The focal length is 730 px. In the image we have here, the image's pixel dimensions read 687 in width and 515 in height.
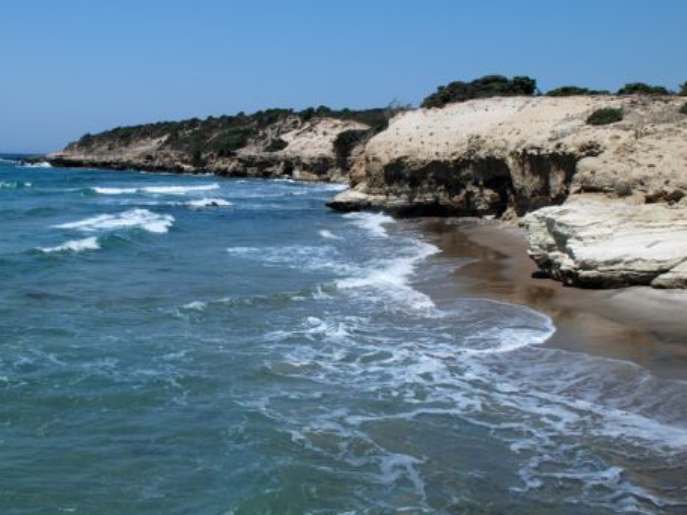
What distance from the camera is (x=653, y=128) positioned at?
70.0ft

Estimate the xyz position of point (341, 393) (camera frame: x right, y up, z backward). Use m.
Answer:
(-0.04, -2.01, -10.89)

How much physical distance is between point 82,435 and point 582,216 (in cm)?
1240

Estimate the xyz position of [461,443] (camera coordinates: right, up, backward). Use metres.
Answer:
(1.43, -2.26, -9.11)

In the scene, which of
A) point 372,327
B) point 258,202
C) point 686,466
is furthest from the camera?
point 258,202

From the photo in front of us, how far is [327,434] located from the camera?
936 cm

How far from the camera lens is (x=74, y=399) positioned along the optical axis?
10.4m

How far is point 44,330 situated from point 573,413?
991 cm

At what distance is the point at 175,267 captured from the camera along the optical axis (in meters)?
22.1

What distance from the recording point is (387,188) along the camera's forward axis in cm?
3792

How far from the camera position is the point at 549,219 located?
1777 centimetres

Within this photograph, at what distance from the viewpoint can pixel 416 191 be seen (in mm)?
36479

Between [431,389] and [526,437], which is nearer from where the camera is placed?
[526,437]

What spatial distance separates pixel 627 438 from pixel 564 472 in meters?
1.32

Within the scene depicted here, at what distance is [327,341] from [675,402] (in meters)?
5.94

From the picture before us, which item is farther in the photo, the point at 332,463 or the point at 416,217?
the point at 416,217

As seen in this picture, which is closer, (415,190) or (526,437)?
(526,437)

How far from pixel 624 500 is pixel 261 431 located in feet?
14.1

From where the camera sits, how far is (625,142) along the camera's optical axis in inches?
808

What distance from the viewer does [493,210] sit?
33.6 meters

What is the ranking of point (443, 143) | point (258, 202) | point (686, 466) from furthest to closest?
point (258, 202) → point (443, 143) → point (686, 466)

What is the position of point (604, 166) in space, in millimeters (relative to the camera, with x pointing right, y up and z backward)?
(6950, 2447, -19749)

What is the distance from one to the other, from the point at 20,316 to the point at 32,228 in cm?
1819
